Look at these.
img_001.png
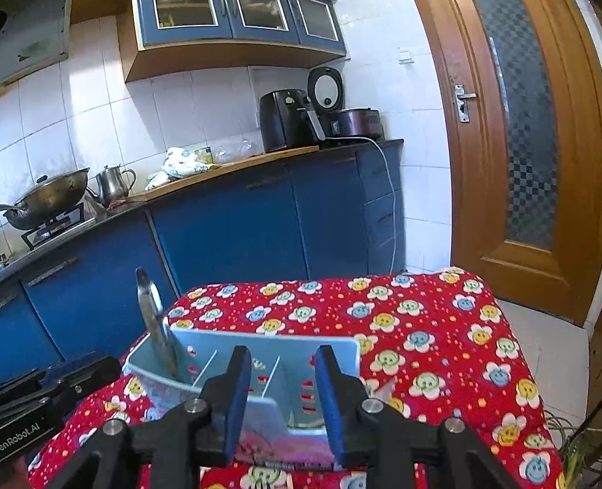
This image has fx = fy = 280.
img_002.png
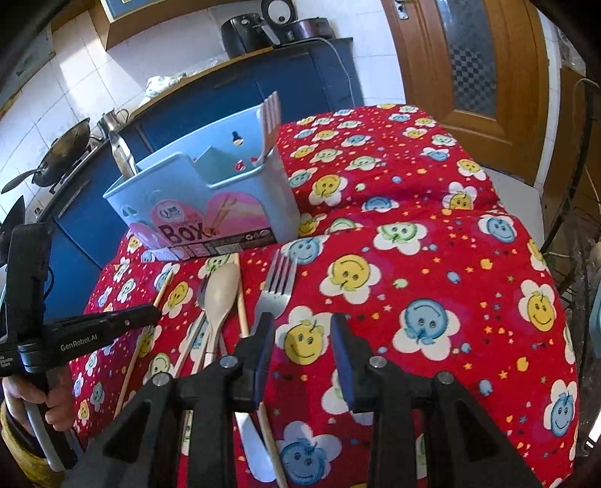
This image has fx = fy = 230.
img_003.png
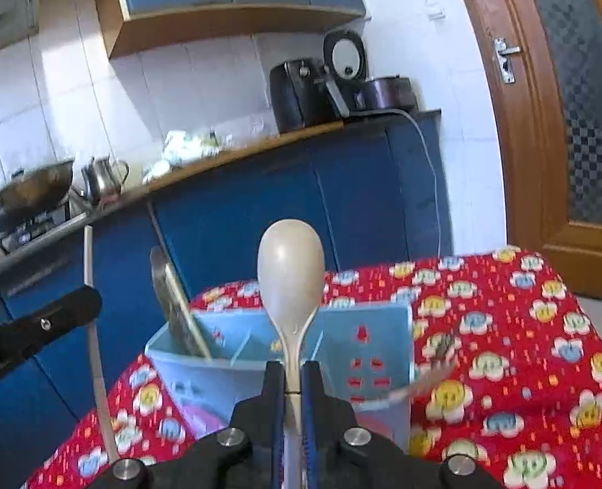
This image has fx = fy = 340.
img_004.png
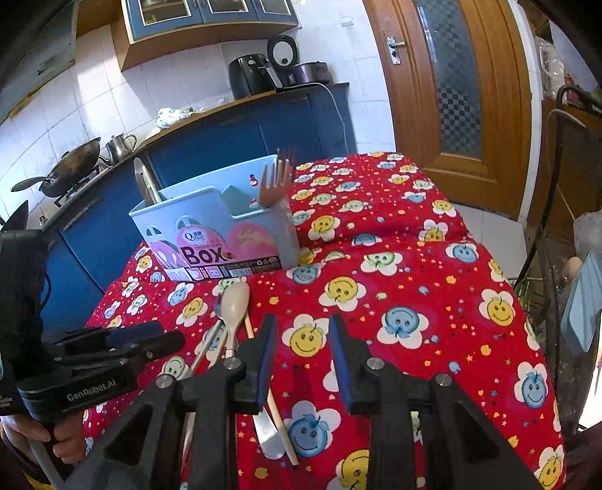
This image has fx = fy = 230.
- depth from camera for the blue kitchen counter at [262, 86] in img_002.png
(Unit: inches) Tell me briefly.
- I'd estimate 27.9 in.
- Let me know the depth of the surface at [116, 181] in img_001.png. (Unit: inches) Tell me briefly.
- It's about 33.9 in away.
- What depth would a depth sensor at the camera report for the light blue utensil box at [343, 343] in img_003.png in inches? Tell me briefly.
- Somewhere near 9.5 in.
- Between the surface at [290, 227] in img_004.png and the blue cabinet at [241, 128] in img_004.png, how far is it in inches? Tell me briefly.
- I get 29.7 in.
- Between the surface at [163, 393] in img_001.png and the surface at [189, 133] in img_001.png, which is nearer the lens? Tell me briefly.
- It looks like the surface at [163, 393] in img_001.png is nearer.
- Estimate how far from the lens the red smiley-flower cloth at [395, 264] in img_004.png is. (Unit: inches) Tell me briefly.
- I'd say 7.9 in.
